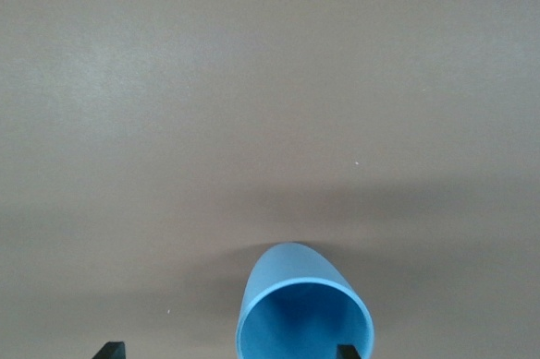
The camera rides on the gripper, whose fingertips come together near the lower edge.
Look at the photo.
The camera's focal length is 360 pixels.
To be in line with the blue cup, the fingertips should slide 1.9 inches right.
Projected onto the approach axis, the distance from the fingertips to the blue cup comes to 5.0 inches.
